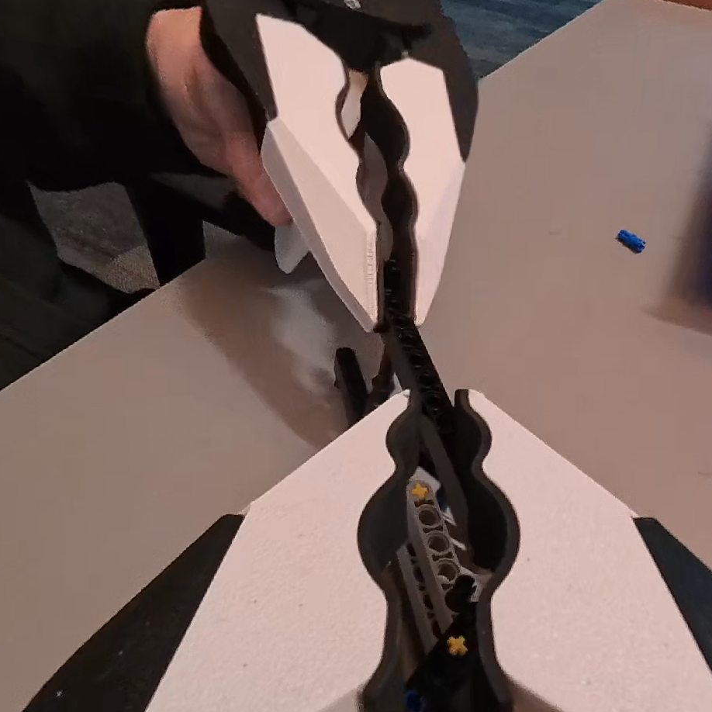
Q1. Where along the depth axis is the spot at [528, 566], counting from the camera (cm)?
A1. 7.9 centimeters.

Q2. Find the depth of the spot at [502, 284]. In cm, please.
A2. 29.3 centimeters.

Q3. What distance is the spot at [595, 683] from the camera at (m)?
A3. 0.062 meters.

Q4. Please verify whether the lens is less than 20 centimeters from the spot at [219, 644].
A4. Yep.

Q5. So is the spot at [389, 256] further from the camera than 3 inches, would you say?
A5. Yep.

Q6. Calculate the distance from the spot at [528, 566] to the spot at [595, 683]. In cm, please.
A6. 1.9 centimeters.

